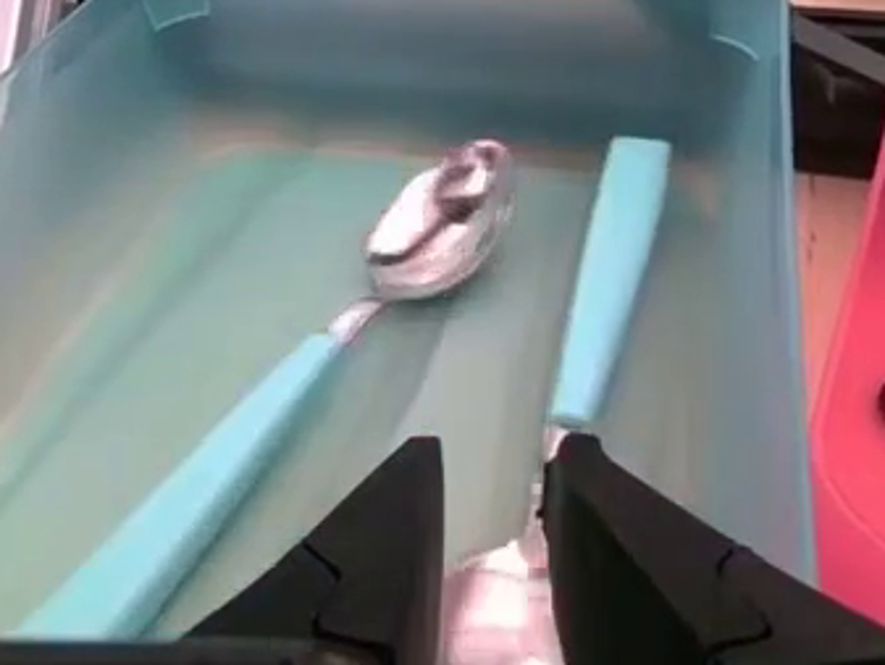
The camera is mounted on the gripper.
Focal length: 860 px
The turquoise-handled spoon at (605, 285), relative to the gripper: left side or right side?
right
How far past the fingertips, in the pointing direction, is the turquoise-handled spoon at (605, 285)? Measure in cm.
10.4 centimetres
